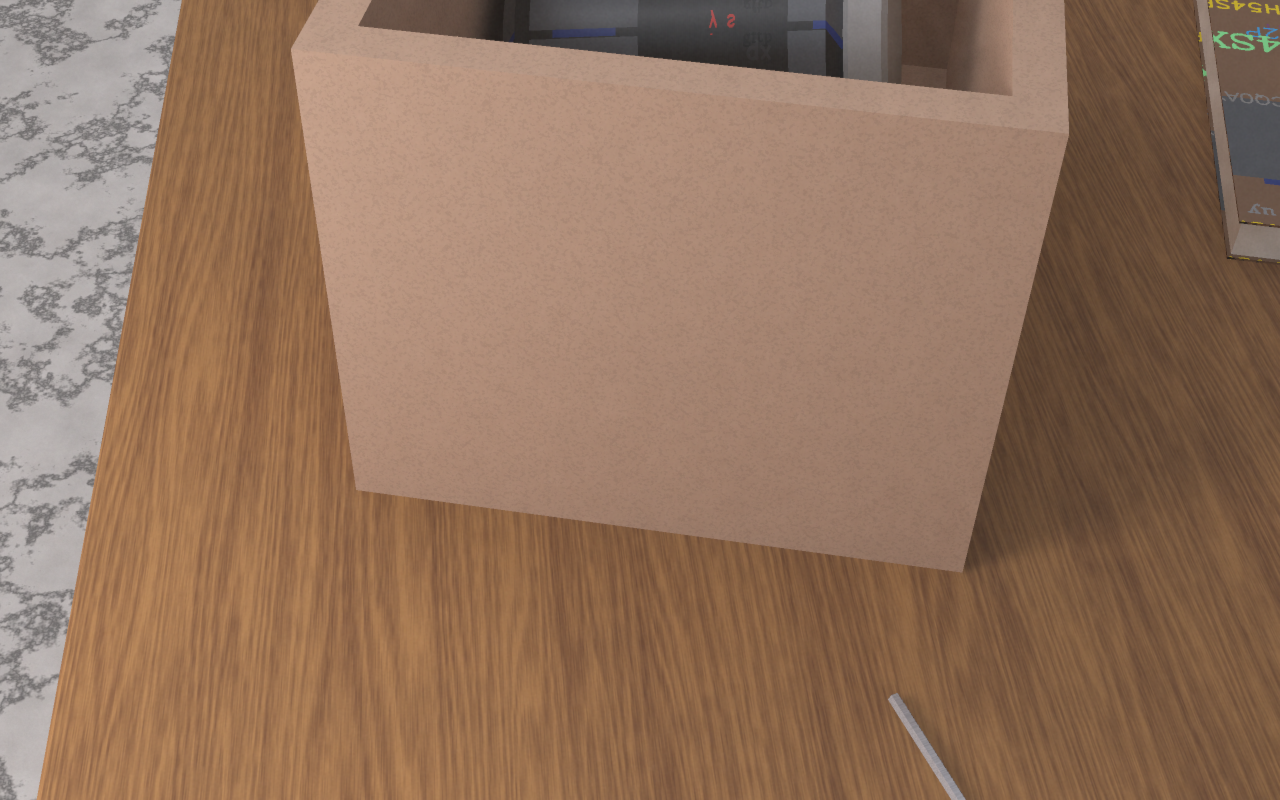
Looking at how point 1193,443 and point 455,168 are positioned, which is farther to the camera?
point 1193,443

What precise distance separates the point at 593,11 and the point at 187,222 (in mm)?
193

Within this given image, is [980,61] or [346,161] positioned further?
[980,61]

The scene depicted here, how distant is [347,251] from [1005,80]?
19.0 centimetres

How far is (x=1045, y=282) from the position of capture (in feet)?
2.080

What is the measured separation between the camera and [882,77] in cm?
55.3

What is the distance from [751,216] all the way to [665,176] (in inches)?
1.01

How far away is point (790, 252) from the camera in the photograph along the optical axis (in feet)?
1.482

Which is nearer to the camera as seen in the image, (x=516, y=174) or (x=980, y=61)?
(x=516, y=174)

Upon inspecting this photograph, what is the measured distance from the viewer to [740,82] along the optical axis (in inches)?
16.73

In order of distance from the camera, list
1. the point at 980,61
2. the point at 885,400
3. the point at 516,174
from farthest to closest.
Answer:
the point at 980,61, the point at 885,400, the point at 516,174

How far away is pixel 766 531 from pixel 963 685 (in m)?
0.079

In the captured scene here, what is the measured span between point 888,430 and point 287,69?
1.187ft

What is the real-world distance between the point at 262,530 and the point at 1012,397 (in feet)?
0.863

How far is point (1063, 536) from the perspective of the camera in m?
0.543

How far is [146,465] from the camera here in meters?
0.557

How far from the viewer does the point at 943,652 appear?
50.8 centimetres

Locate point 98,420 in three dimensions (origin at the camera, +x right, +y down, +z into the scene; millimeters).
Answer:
(-468, 18, 1433)

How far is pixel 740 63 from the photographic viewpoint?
0.557 metres

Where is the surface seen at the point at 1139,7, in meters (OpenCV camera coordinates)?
(0.234, -0.184, 0.778)

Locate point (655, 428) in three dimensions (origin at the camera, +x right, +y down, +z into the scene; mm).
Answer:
(5, 9, 508)

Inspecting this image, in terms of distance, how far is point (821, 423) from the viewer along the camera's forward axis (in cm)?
49.5

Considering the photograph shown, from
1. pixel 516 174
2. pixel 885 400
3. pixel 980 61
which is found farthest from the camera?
pixel 980 61
